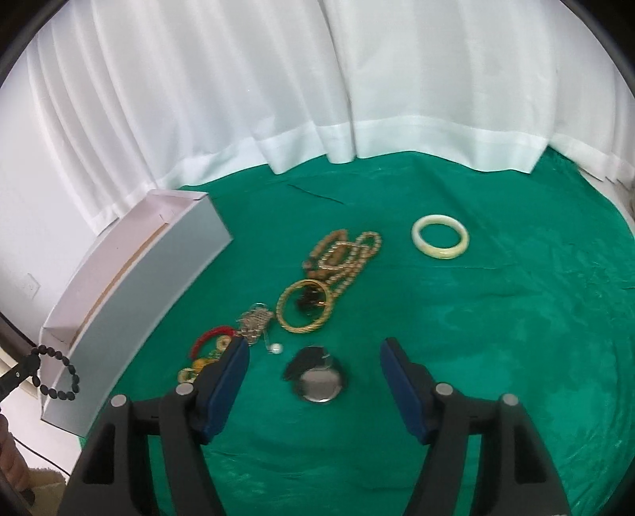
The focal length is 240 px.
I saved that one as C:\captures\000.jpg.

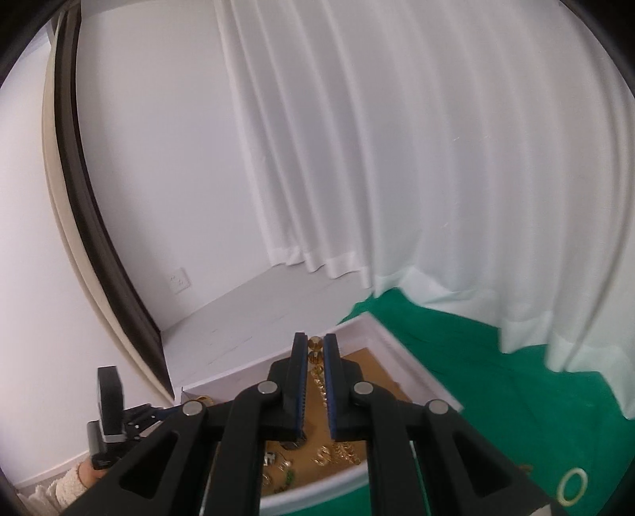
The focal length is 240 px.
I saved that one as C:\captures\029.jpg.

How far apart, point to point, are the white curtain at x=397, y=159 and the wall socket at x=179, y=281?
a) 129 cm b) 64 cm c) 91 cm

c

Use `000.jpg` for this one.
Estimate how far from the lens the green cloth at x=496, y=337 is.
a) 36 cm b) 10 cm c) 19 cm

c

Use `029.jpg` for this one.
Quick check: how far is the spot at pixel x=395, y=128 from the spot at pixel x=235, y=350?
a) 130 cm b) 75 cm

b

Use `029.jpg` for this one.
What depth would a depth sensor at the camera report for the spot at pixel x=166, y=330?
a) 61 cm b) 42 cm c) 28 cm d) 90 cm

d

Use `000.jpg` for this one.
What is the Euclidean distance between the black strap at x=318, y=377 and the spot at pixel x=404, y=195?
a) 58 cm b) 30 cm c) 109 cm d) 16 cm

b

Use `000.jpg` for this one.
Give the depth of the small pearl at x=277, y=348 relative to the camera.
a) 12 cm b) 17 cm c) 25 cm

c

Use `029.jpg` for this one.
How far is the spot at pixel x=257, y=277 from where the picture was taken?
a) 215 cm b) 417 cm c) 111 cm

c

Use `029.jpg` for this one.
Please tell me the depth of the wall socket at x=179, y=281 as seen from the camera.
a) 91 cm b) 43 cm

a

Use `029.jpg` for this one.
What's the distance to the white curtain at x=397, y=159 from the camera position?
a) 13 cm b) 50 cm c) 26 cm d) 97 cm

b

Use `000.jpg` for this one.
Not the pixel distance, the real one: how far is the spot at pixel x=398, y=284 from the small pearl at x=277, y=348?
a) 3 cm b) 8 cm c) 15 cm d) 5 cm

c

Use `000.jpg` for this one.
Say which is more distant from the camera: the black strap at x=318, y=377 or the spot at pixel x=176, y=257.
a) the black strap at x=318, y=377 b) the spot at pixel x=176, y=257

b

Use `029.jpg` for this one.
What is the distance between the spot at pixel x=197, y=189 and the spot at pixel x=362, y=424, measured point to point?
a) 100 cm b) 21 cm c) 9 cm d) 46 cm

a

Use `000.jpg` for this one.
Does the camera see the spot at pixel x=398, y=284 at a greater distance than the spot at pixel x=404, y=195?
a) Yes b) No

b

